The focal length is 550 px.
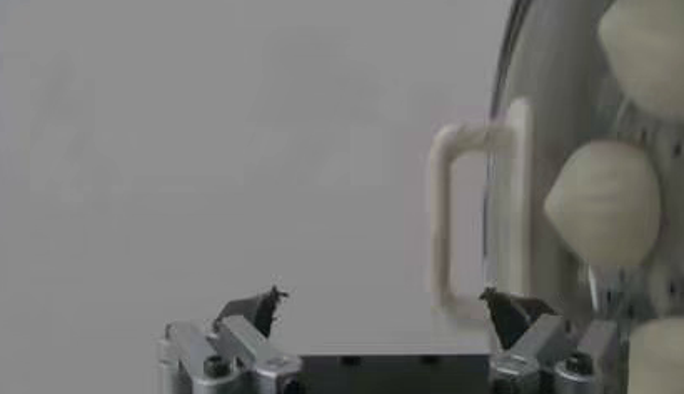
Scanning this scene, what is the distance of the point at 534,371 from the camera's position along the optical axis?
0.151 meters

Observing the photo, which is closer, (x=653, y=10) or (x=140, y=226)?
(x=653, y=10)

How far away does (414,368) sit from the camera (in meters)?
0.165

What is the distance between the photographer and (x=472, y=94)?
1.832ft

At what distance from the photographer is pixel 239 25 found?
1.814 ft

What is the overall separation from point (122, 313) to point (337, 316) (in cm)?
20.6

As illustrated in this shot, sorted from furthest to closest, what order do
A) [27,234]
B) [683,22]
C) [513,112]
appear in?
[27,234], [513,112], [683,22]

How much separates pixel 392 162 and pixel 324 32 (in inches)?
5.92

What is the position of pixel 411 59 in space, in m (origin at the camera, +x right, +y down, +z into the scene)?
(0.071, -0.142, 0.559)

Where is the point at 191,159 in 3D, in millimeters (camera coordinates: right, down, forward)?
(-149, -37, 544)

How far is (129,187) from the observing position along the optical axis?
21.23 inches

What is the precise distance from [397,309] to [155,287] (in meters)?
0.235

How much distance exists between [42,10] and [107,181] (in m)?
0.185

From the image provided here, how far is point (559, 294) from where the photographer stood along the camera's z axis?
36.7 cm

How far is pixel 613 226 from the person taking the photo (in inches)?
11.68

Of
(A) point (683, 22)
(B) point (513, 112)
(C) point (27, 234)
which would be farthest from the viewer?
(C) point (27, 234)

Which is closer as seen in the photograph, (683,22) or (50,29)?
(683,22)

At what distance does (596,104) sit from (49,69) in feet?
1.640

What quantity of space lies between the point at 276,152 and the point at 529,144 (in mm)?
274

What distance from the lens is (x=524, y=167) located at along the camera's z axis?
349 mm

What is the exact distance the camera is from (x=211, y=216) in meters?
0.541

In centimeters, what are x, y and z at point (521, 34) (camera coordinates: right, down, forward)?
(10.5, -9.5, 31.5)
